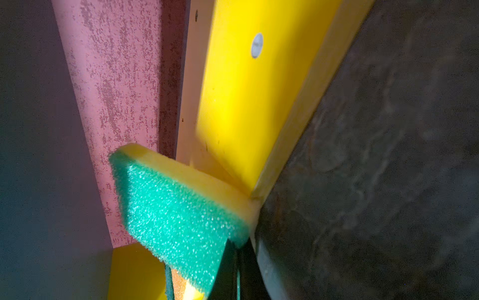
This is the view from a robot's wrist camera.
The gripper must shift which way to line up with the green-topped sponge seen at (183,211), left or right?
Should be left.
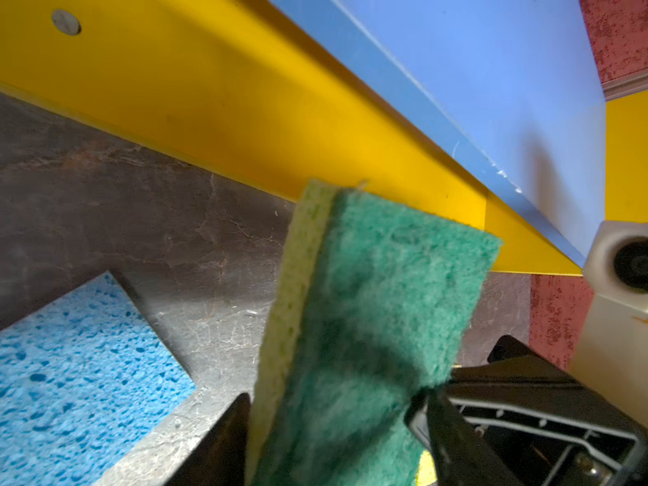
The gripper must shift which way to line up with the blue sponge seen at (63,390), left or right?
Should be left.
